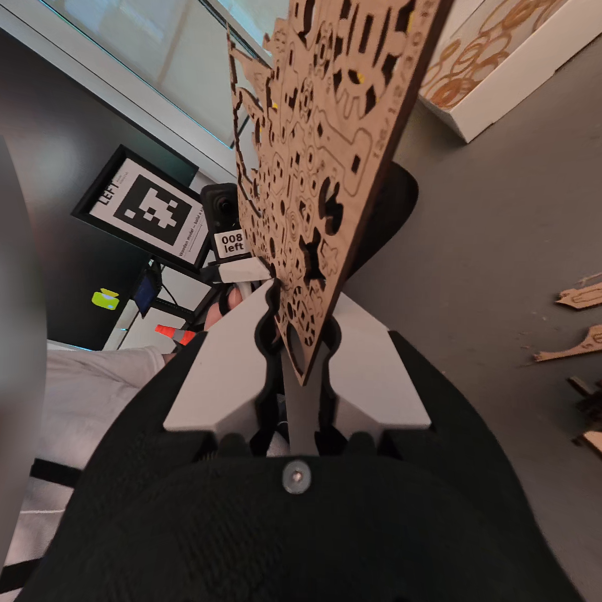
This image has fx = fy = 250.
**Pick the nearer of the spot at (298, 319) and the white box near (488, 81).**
The spot at (298, 319) is in front.

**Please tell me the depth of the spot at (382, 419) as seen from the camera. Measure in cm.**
Roughly 6.4 cm.

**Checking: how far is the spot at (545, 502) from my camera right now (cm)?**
It's about 10.0 cm away.

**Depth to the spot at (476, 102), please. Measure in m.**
About 0.184 m from the camera.

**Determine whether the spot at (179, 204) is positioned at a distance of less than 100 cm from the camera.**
yes

